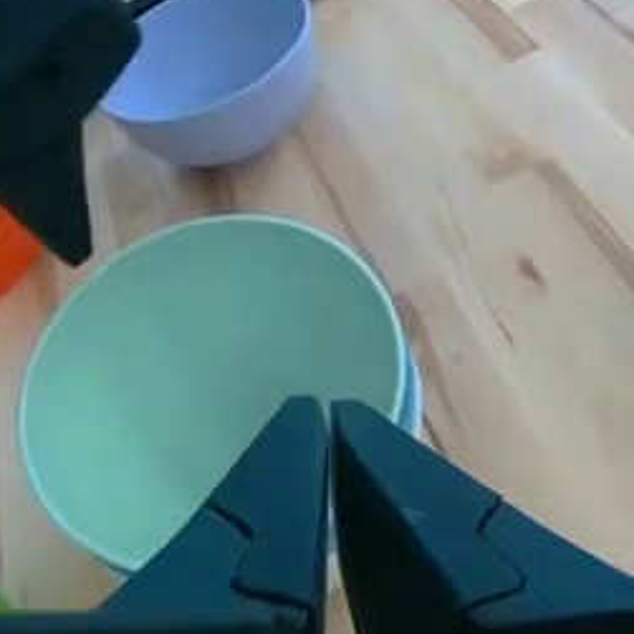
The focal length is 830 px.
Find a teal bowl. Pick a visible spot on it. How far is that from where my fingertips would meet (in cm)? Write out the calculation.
Where the fingertips would meet: at (345, 433), depth ≈ 10.9 cm
Teal bowl: at (233, 317), depth ≈ 35.2 cm
Forward = object depth - fingertip depth = 35.2 - 10.9 = 24.3 cm
Right of the fingertips ≈ -2.4 cm
Down from the fingertips ≈ -0.8 cm
Straight-line distance = √(forward² + right² + down²) = √(24.3² + (-2.4)² + (-0.8)²) = 24.4 cm
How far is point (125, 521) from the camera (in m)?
0.32
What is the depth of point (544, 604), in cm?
5.9
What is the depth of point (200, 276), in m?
0.35
